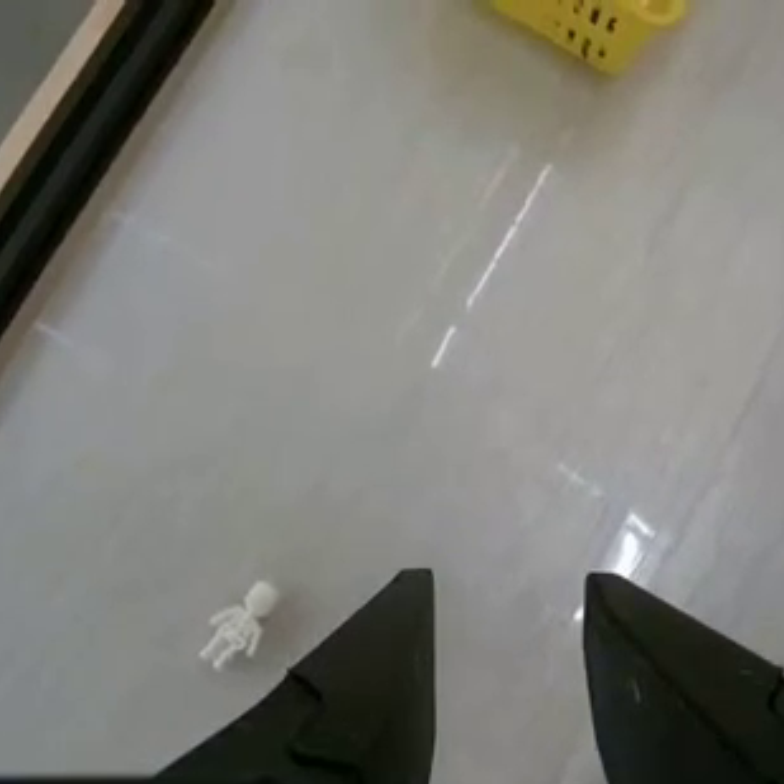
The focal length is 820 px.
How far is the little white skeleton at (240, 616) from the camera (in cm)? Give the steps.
True size ≈ 3.4 cm
Opposite edges: (218, 667), (256, 581)
Size in pixels = √((256 - 218)² + (667 - 581)²) = 94 px
Depth = focal length · true size / size in pixels = 820 · 3.4 / 94 = 29.7 cm
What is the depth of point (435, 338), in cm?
32.3
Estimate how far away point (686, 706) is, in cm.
7.2
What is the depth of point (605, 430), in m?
0.32
